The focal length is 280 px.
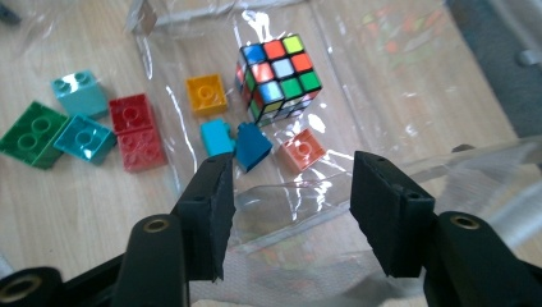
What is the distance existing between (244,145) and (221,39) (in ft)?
0.422

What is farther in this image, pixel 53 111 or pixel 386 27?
pixel 386 27

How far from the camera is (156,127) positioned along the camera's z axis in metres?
0.250

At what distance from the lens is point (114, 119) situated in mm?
235

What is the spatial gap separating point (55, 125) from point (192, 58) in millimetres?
134

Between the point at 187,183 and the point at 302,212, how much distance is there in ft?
0.365

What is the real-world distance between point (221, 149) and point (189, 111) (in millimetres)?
63

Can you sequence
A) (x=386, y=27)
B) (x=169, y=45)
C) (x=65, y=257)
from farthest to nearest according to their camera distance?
(x=386, y=27) → (x=169, y=45) → (x=65, y=257)

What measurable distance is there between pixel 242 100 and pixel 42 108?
0.168 m

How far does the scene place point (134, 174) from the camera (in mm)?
248

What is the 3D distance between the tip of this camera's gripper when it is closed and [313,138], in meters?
0.156

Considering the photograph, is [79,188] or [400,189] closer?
[400,189]

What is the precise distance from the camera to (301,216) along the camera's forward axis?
26.6 centimetres

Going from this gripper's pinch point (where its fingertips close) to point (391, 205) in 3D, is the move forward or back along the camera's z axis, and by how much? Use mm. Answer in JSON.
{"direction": "back", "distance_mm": 38}

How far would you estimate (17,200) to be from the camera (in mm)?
226

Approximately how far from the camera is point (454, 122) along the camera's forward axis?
32.8cm

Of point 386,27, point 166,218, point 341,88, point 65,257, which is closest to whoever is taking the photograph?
point 166,218

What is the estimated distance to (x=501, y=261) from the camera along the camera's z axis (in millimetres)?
53

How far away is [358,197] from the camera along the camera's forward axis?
0.321 ft

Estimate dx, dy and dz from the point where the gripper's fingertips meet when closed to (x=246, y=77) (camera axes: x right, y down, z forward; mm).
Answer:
(-30, -73, 131)

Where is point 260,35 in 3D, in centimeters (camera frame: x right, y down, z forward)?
(-1.1, -12.9, 30.3)

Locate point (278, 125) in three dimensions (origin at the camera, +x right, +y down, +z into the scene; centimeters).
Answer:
(0.8, -2.8, 28.4)

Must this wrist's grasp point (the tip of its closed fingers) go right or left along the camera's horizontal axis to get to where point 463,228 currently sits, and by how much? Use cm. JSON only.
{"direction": "right", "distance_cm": 3.5}

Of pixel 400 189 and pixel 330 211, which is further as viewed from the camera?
pixel 330 211

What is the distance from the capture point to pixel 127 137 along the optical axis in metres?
0.233

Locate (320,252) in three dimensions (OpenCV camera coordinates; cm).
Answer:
(4.7, 9.4, 26.4)

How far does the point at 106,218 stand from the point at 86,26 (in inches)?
7.38
